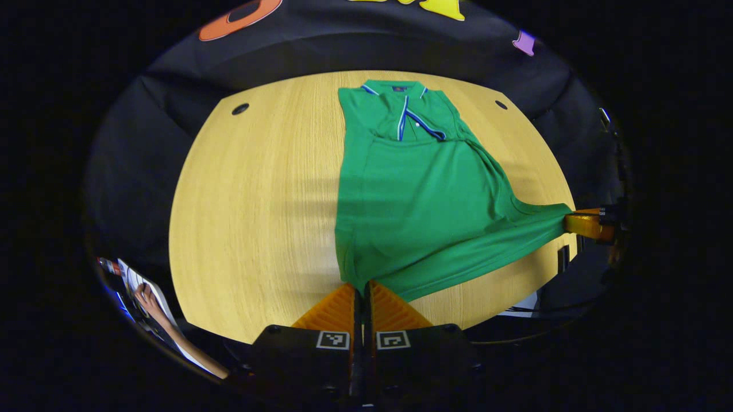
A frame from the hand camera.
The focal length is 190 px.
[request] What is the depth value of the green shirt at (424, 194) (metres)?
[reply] Somewhere near 0.231 metres.
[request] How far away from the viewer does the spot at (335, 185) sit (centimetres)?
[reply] Around 23.6 centimetres.
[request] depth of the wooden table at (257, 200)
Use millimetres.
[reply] Depth: 225 millimetres.
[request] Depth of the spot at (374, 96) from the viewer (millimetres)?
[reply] It's about 304 millimetres away.
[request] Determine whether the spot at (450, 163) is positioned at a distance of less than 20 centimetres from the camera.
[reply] Nope
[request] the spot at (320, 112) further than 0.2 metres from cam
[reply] Yep
